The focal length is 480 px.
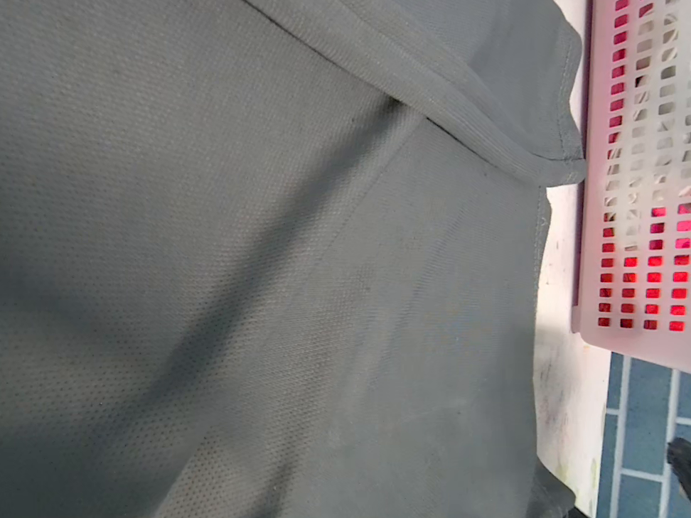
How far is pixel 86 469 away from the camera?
90 mm

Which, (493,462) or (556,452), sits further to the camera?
(556,452)

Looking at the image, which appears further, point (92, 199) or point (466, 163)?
point (466, 163)

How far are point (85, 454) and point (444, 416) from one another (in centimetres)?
18.9

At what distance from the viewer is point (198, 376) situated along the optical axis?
0.380 feet

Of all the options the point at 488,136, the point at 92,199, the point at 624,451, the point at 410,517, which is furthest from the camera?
the point at 624,451

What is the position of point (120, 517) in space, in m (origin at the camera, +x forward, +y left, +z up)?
(0.095, 0.051, -0.056)

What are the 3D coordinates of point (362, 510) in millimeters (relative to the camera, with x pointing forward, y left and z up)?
(184, -7, -92)

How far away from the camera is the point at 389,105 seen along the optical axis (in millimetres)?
202

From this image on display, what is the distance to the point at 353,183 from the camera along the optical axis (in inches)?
6.86

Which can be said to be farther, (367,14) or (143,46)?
(367,14)

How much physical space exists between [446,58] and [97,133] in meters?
0.14

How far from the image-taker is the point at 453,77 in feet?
0.69

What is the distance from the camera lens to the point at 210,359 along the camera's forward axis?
120mm

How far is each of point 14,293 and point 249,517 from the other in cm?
9.2

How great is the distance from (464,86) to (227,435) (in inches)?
6.25

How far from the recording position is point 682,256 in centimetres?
42.1

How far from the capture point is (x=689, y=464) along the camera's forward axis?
278 mm

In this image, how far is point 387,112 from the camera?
0.657 ft

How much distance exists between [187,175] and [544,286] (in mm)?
337

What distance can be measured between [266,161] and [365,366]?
0.274 ft

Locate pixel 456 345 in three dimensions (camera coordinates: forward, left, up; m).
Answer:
(0.257, -0.051, -0.042)

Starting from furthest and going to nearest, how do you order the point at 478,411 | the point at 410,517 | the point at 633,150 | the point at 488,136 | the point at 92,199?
the point at 633,150, the point at 478,411, the point at 488,136, the point at 410,517, the point at 92,199
